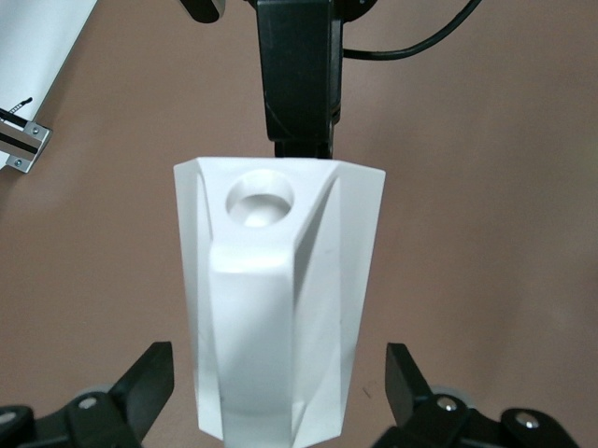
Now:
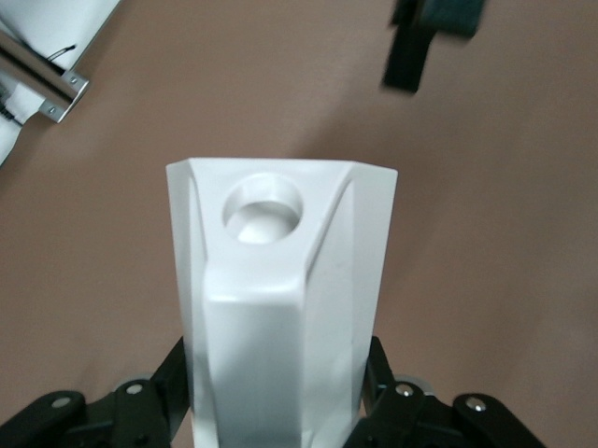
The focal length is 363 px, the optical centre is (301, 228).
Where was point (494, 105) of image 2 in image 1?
[447, 99]
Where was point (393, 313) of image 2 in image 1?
[372, 316]
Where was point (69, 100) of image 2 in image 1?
[34, 150]
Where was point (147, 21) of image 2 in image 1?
[100, 65]
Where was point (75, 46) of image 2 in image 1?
[32, 98]
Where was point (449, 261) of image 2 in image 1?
[422, 259]
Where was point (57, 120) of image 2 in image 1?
[25, 171]
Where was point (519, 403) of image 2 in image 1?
[509, 391]
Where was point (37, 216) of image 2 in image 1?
[16, 265]
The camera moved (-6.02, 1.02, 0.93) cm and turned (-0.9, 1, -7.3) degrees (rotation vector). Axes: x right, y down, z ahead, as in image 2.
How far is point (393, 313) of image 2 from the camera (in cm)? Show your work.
Same point in image 1: (372, 316)
Lens distortion: small
Corrected for the turn = (372, 316) rotated by (0.9, -1, 7.3) degrees = (354, 318)
Disparity in x = 354 - 393 = -39 px
Pixels from centre = 354 - 301 = 53 px
Depth = (focal length * move right - pixels from centre * move ahead) / disparity = (363 * (-6.02) - 53 * 0.93) / (-39) = (-2185.26 - 49.29) / (-39) = -2234.55 / (-39) = 57.3 cm
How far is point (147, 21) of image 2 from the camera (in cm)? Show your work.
Same point in image 1: (100, 65)
Lens distortion: small
Corrected for the turn = (100, 65) rotated by (0.9, -1, 7.3) degrees = (113, 31)
Disparity in x = 113 - 147 = -34 px
Pixels from centre = 113 - 301 = -188 px
Depth = (focal length * move right - pixels from centre * move ahead) / disparity = (363 * (-6.02) - (-188) * 0.93) / (-34) = (-2185.26 - (-174.84)) / (-34) = -2010.42 / (-34) = 59.1 cm
